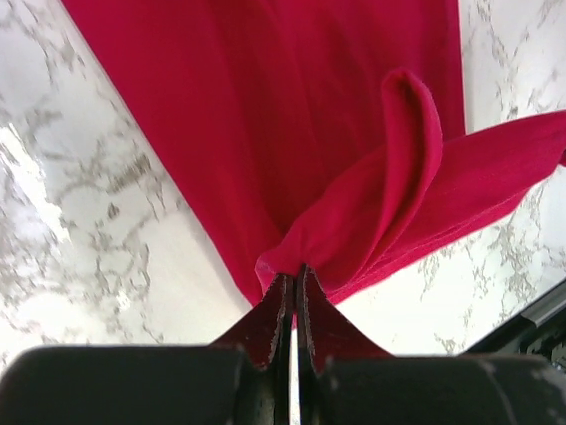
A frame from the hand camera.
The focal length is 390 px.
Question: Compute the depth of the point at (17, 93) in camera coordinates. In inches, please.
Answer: 7

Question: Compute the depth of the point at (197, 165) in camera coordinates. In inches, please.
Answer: 8

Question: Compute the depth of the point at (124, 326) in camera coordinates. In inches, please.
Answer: 9

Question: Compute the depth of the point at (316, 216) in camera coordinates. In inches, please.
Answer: 6

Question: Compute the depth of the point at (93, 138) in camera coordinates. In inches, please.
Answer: 7

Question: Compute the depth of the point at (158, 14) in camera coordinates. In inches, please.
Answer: 7

